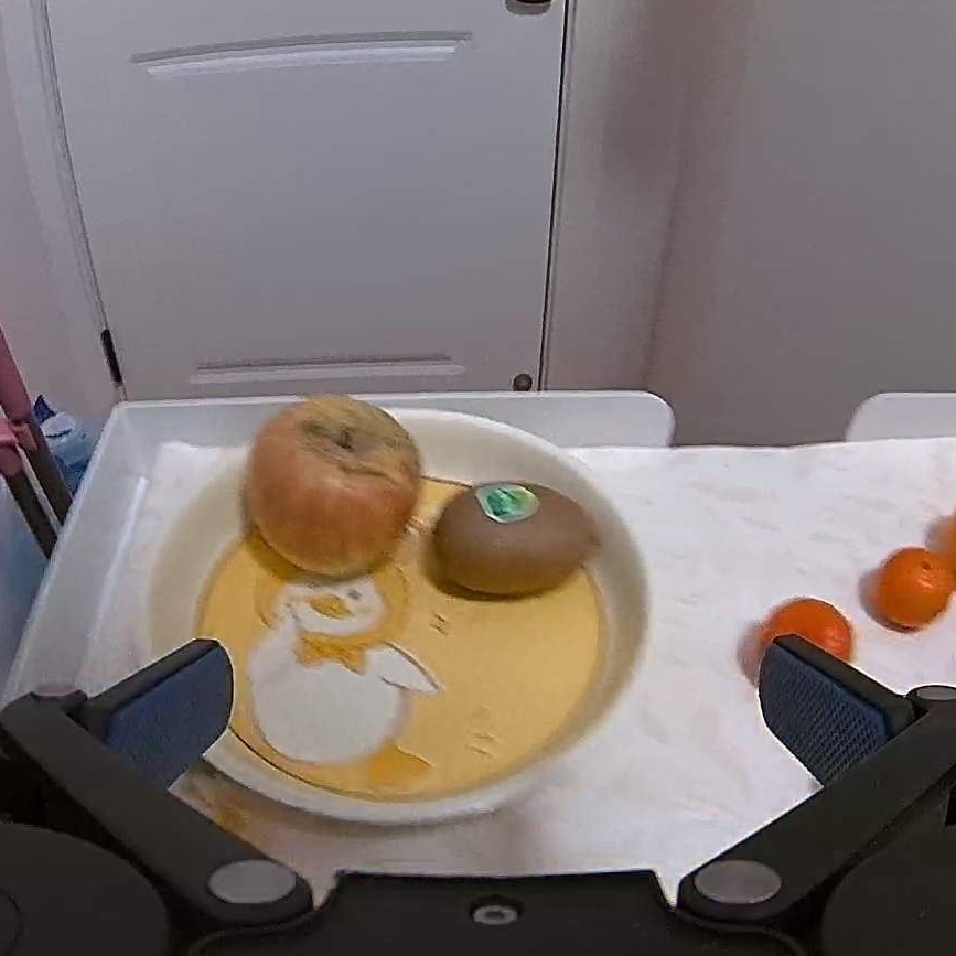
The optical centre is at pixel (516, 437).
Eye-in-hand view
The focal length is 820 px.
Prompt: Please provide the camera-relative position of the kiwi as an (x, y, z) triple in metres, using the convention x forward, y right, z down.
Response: (0.313, 0.003, 0.030)

